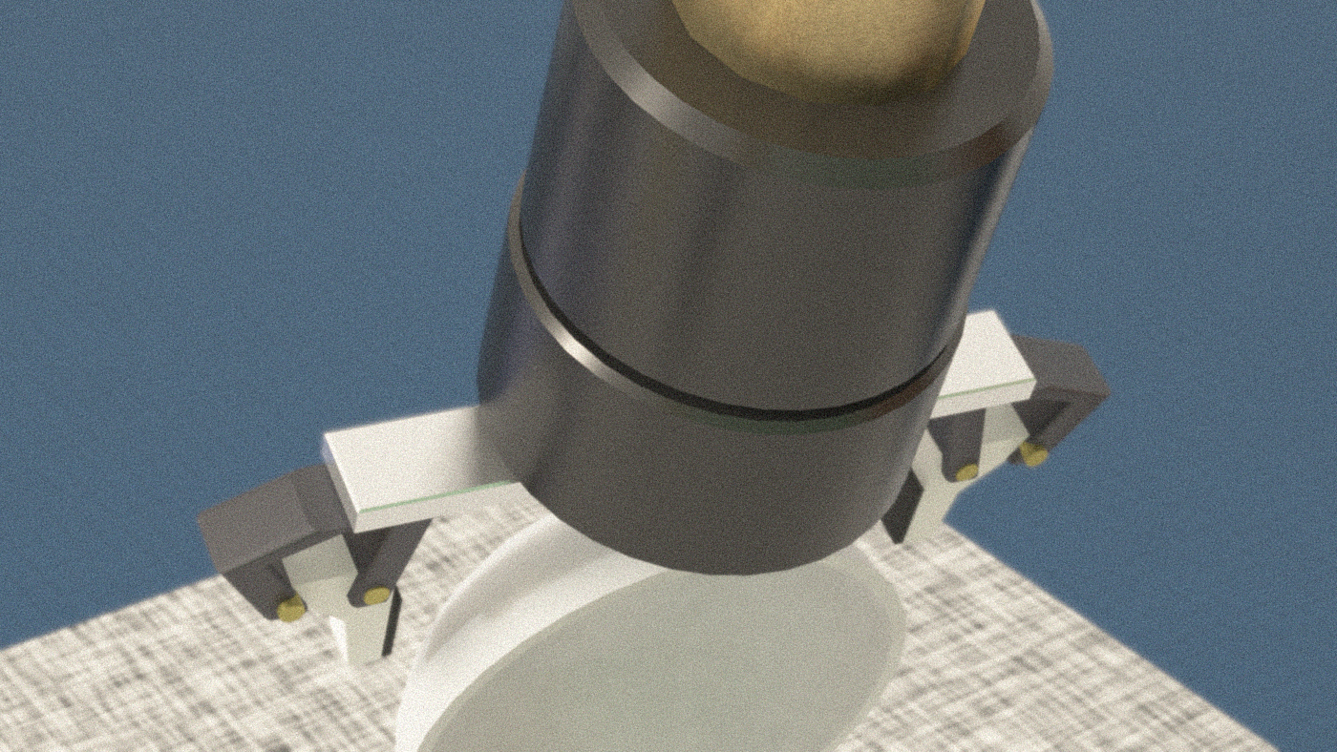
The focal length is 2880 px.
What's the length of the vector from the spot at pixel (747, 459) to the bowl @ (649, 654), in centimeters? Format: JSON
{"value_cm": 13.9}
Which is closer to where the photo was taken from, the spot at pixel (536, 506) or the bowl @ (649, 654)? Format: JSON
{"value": "bowl @ (649, 654)"}
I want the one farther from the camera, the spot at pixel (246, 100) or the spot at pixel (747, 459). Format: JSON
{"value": "spot at pixel (246, 100)"}
